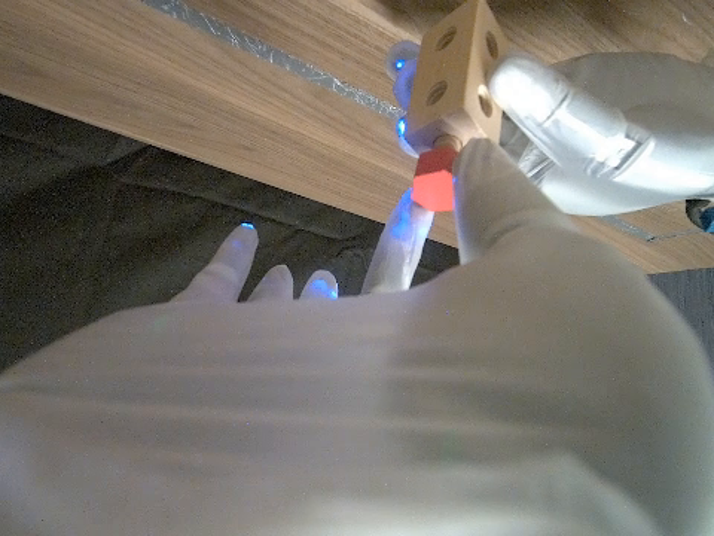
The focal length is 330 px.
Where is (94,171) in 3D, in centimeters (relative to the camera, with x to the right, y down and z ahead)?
(-36.6, -12.3, 43.1)

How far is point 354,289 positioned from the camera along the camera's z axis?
2.079 feet

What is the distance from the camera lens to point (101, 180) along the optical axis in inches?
17.13

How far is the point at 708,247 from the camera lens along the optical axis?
654mm

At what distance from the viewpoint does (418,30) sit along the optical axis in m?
0.28

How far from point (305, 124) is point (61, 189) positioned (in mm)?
340

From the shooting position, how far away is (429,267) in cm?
74.3

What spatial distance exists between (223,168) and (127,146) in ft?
0.44

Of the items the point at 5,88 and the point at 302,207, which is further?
the point at 302,207

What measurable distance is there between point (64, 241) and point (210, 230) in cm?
18.7

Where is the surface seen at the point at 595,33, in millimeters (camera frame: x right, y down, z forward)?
(178, -163, 273)

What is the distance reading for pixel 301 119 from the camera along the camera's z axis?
39.1cm

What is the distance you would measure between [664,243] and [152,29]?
0.83 meters

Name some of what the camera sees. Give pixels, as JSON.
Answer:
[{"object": "block", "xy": [455, 60]}]

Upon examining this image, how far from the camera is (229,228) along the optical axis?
20.43 inches

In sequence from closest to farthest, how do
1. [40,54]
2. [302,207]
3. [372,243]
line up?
1. [40,54]
2. [302,207]
3. [372,243]

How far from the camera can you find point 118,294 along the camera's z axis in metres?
0.43

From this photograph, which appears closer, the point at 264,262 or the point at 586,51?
the point at 586,51
